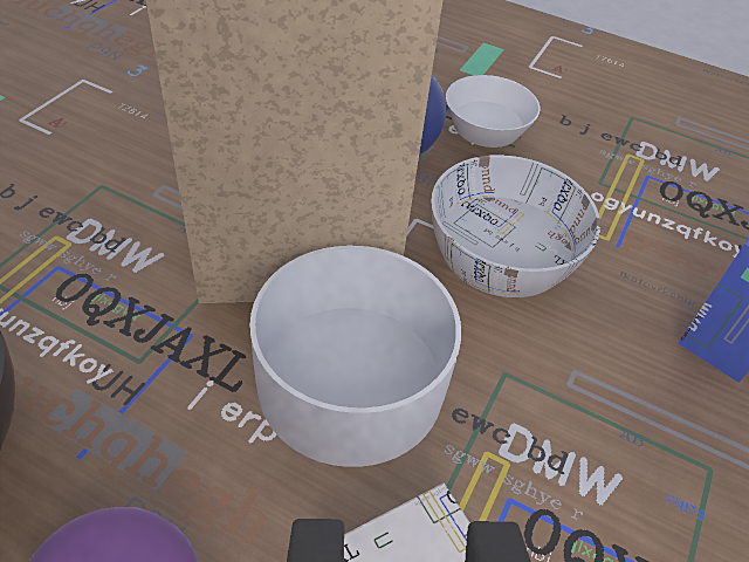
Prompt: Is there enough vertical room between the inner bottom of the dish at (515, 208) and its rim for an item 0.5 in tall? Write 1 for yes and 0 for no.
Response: 1

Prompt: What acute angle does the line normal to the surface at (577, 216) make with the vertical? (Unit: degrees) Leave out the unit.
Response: 74

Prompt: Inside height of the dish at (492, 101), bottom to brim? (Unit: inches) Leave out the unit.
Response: 0.6

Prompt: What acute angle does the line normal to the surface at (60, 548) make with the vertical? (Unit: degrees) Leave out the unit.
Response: 29

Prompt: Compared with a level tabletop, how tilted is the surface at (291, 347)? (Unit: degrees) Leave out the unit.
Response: 0

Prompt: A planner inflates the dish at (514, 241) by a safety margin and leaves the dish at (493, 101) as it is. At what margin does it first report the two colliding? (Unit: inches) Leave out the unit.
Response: 1.5

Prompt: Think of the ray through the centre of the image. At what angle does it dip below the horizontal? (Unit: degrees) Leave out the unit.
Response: 48

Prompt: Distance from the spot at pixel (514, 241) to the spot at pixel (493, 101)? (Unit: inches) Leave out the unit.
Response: 5.2

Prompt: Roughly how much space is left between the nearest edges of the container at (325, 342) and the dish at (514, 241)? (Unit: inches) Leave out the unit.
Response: 1.3

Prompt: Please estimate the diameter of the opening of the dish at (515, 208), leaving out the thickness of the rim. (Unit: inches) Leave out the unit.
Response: 3.3

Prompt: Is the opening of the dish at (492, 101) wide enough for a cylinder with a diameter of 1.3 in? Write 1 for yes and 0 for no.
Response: 1

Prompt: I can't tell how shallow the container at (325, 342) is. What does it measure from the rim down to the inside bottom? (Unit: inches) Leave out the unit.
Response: 1.6

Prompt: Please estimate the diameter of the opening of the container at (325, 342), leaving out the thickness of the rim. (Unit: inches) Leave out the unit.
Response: 3.2

